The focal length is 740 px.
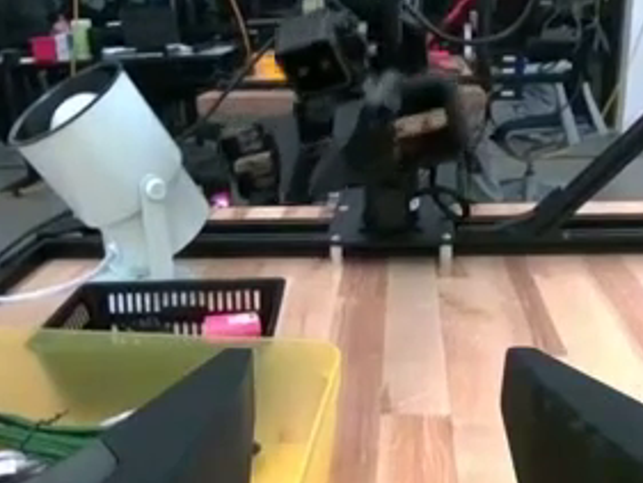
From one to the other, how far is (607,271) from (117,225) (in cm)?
44.1

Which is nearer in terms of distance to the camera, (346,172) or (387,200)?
(346,172)

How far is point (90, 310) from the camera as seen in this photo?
21.63 inches

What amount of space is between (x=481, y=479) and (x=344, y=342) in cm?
18.8

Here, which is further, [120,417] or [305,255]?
[305,255]

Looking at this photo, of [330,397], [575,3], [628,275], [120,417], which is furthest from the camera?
[575,3]

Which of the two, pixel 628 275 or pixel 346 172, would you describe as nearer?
pixel 346 172

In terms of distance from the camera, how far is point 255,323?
52.2cm

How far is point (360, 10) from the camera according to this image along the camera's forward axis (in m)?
0.556

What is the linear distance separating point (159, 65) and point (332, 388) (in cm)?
301.3

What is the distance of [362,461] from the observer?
1.375 feet

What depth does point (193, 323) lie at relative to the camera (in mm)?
553

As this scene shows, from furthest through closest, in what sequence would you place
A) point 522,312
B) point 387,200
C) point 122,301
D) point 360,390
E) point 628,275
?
point 387,200 > point 628,275 > point 522,312 > point 122,301 > point 360,390

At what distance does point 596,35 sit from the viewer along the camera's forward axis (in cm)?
360.0

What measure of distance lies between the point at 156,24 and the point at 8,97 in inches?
44.76

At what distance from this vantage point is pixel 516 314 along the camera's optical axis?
0.603 meters

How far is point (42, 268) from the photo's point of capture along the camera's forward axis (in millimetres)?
758

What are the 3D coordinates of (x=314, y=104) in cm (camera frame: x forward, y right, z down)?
(55.0, -0.5, -10.1)

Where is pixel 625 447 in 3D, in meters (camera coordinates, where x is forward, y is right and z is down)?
(0.073, 0.030, 0.020)

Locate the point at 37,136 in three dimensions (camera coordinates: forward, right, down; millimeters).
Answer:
(641, -246, -91)

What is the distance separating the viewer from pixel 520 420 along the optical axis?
9.8cm

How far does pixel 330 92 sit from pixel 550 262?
0.297m

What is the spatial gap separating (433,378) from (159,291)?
0.211m
